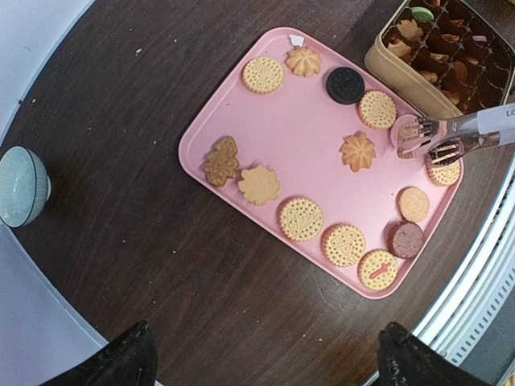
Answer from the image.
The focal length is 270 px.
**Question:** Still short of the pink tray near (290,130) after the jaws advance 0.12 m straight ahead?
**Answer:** Yes

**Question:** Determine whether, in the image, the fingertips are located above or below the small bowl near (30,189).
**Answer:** Below

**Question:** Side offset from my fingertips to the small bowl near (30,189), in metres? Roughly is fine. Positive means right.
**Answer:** -0.30

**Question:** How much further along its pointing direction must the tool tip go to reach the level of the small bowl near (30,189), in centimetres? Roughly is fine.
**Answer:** 17

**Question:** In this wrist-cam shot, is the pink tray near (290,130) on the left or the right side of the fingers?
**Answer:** right

